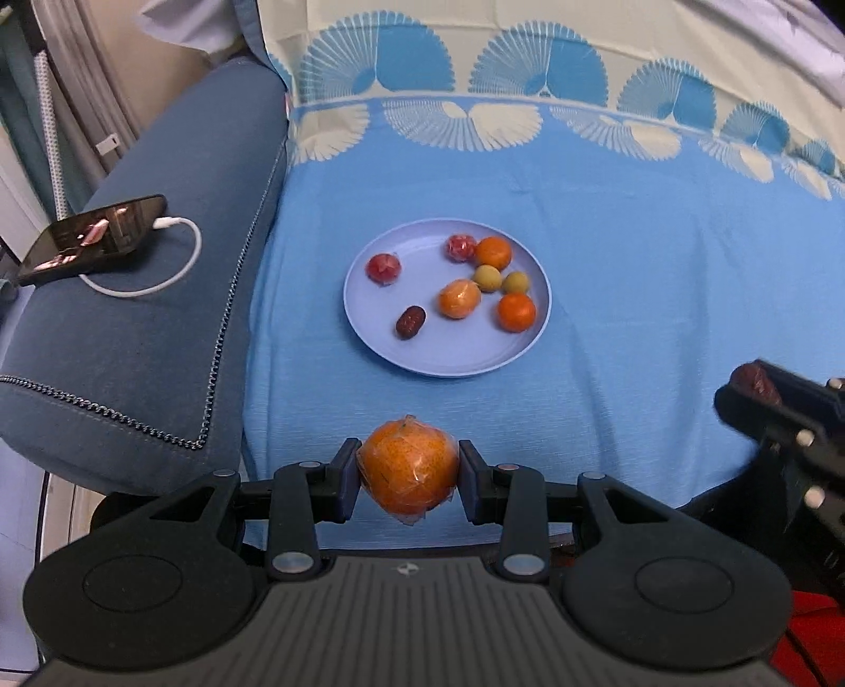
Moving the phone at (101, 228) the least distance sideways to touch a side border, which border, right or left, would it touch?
Left.
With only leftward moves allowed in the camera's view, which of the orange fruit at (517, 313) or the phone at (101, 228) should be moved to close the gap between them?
The orange fruit.
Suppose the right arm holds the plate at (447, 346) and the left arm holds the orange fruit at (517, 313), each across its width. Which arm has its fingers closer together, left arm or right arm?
Left arm.
